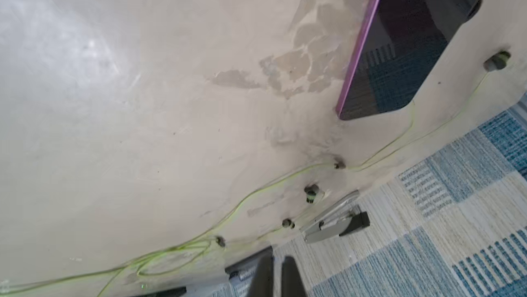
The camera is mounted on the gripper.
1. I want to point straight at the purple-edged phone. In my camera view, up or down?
up
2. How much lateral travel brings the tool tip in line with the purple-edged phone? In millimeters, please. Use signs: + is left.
-95
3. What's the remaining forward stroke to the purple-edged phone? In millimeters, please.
127
